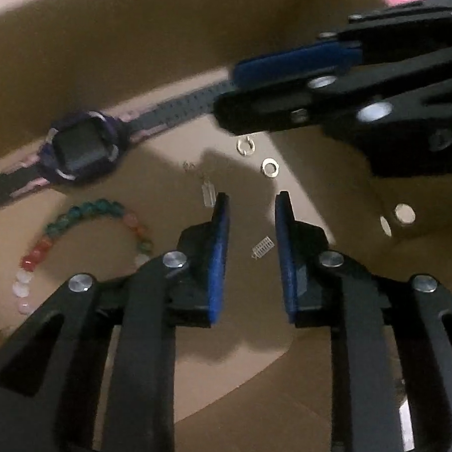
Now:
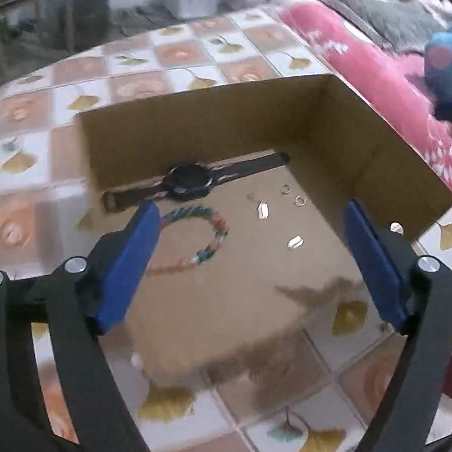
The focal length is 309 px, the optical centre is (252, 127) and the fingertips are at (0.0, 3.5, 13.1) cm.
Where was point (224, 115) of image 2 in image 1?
[151, 18]
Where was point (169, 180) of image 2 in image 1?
[48, 154]
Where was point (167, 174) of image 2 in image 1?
[45, 142]
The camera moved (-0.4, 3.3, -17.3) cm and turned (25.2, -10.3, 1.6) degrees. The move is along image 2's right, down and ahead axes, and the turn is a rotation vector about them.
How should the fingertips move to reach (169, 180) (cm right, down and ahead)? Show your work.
Match in image 1: (48, 154)
Lens distortion: noticeable, but triangulation still works here
Without the rotation = (48, 154) rotated by (-25.2, 10.3, -1.6) degrees = (101, 301)
Disparity in y = 301 - 180 = 121 px
Pixels from centre = 301 - 127 = 174 px
Depth = (focal length · move down - pixels from centre · move ahead) / disparity = (309 · 3.3 - 174 · (-17.3)) / 121 = (1019.7 - (-3010.2)) / 121 = 4029.9 / 121 = 33.3 cm
Right of the camera ≈ -9.3 cm
Down from the camera ≈ 5.9 cm
From the fingertips = (right, down, depth) - fingertips = (-9.3, 5.9, 33.3) - (0.0, 3.5, 13.1) = (-9.3, 2.4, 20.2) cm
Would closing now pinch that exact spot? no
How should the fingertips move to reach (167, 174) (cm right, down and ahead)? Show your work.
Match in image 1: (45, 142)
Lens distortion: noticeable, but triangulation still works here
Without the rotation = (45, 142) rotated by (-25.2, 10.3, -1.6) degrees = (101, 287)
Disparity in y = 287 - 174 = 113 px
Pixels from centre = 287 - 127 = 160 px
Depth = (focal length · move down - pixels from centre · move ahead) / disparity = (309 · 3.3 - 160 · (-17.3)) / 113 = (1019.7 - (-2768)) / 113 = 3787.7 / 113 = 33.5 cm
Right of the camera ≈ -9.6 cm
Down from the camera ≈ 5.3 cm
From the fingertips = (right, down, depth) - fingertips = (-9.6, 5.3, 33.5) - (0.0, 3.5, 13.1) = (-9.6, 1.8, 20.4) cm
Would closing now pinch that exact spot? no
